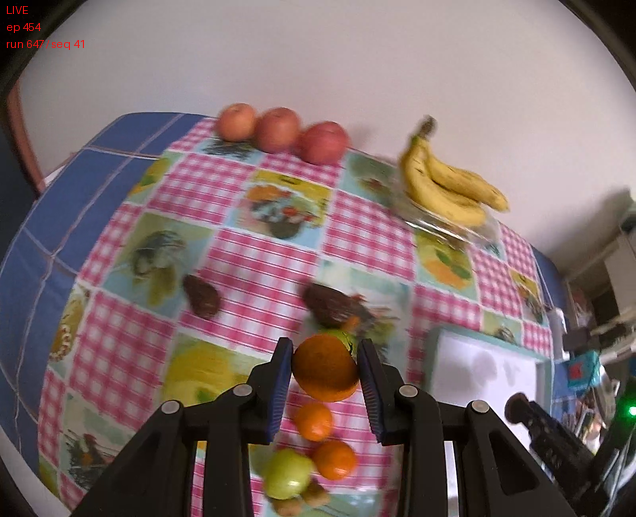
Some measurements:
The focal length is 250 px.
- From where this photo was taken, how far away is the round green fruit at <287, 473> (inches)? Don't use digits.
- six inches
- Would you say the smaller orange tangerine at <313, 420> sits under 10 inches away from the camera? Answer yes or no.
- yes
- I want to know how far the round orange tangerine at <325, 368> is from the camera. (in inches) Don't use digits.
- four inches
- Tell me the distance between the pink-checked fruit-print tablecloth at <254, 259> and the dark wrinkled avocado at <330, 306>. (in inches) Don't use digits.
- four inches
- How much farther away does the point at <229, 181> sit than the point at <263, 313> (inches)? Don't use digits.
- two inches
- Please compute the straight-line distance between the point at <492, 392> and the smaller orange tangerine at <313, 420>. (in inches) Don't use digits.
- ten inches
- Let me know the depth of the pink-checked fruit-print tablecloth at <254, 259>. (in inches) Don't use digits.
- ten inches
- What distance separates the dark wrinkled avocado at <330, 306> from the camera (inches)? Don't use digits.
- nine inches
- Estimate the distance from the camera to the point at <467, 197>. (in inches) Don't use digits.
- thirteen inches
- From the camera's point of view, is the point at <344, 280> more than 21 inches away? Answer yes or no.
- no
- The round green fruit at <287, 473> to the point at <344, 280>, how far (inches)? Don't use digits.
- eight inches
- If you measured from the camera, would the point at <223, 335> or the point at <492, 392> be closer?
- the point at <223, 335>
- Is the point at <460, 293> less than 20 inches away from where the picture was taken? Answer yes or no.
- yes
